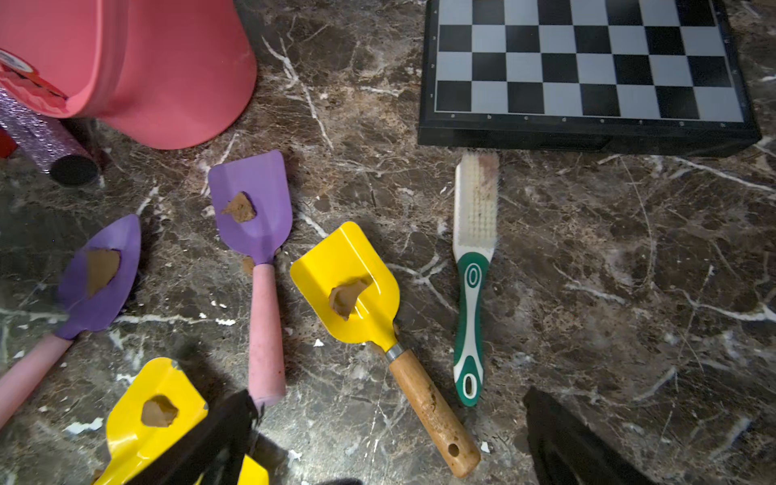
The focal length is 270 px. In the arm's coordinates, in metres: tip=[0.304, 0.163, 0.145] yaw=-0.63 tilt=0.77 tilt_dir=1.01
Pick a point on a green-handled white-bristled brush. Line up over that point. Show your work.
Green-handled white-bristled brush: pixel (472, 294)
Where the gripper would land: (395, 370)
Gap right in the picture ~ 0.063 m
Gap up in the picture ~ 0.055 m
Picture right, in the arm's axes = (cos(yaw), sin(yaw)) = (cos(-0.63), sin(-0.63)) = (0.808, -0.589)
Picture up, in the arm's axes = (-sin(yaw), cos(yaw)) = (0.589, 0.808)
Move = gap right * picture right + gap up * picture up = 0.063 * (0.808, -0.589) + 0.055 * (0.589, 0.808) = (0.083, 0.007) m
Target = tip + move = (0.304, 0.163) + (0.083, 0.007) = (0.387, 0.170) m
Distance to move = sqrt(0.083**2 + 0.007**2) = 0.083 m
Lined up before moving (within 0.02 m)? 0.083 >= 0.02, so no
